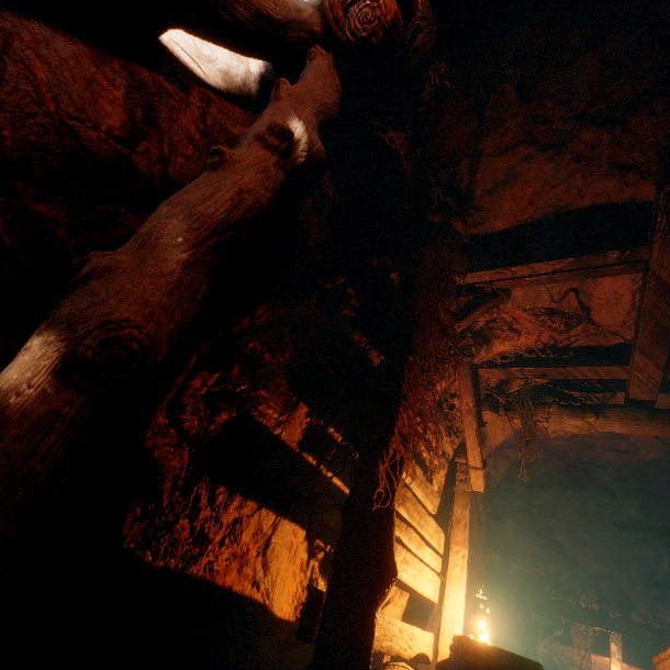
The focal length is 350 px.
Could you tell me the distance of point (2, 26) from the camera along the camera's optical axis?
114 cm

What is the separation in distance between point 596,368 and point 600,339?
36 centimetres

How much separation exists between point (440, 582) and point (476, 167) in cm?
457

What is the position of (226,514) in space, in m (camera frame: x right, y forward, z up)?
(-0.65, 2.12, -1.07)

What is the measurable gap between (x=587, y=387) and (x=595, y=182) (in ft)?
11.2

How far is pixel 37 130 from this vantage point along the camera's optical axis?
1175 millimetres

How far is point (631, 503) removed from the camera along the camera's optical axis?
321 inches

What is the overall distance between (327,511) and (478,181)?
3348 millimetres

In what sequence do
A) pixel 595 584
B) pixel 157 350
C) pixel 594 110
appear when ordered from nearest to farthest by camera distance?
pixel 157 350
pixel 594 110
pixel 595 584

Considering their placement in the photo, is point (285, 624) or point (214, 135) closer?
point (214, 135)

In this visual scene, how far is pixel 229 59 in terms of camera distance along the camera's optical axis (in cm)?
244

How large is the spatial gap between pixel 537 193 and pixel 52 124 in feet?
11.8

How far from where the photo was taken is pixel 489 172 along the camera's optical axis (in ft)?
10.5

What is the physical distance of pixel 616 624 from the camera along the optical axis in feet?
30.7

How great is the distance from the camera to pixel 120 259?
1189mm

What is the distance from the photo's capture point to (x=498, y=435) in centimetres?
610

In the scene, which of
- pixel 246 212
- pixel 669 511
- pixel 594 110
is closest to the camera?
pixel 246 212

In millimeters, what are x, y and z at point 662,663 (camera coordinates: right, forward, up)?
(3039, 3345, -3049)

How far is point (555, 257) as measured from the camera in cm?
340

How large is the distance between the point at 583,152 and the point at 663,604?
1246cm

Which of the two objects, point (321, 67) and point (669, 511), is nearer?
point (321, 67)

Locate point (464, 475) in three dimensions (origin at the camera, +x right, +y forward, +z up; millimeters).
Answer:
(1734, 4785, -1881)

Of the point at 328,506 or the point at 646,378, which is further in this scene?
the point at 646,378
